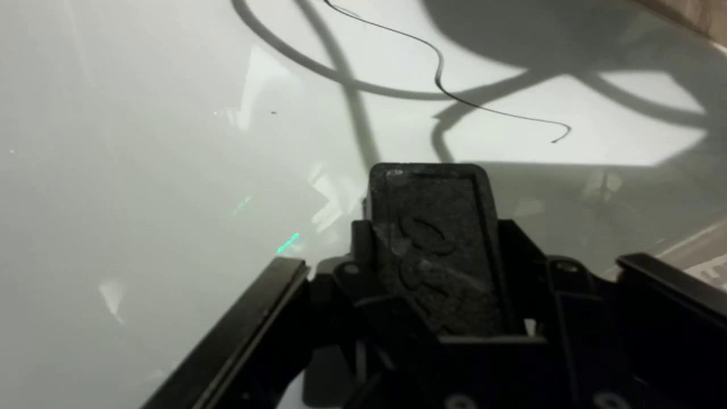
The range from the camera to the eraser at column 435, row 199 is 16.3 cm.
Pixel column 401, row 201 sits 16.1 cm from the camera.
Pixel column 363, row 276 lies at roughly 11.9 cm from the camera.
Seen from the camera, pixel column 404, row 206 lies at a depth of 15.9 cm.
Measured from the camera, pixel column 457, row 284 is 14.0 cm away.
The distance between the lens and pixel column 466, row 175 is 17.0 cm.
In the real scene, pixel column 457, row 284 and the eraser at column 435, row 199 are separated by 3.7 cm, point to point.
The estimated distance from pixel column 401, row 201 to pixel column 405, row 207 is 0.3 cm.
